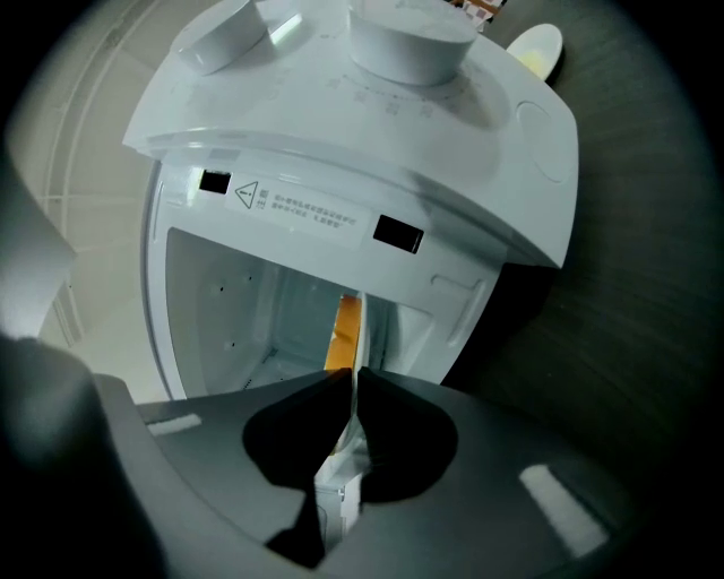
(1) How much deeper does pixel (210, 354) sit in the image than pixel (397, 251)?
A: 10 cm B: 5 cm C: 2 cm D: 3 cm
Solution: A: 10 cm
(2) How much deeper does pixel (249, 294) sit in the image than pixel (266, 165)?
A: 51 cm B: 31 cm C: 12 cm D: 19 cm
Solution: D: 19 cm
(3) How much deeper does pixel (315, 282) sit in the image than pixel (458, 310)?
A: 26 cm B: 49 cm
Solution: A: 26 cm
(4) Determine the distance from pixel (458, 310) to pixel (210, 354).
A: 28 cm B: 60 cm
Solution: A: 28 cm
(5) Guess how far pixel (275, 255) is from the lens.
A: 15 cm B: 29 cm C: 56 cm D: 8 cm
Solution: D: 8 cm
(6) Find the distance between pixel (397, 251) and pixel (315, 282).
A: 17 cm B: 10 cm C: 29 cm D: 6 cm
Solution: C: 29 cm
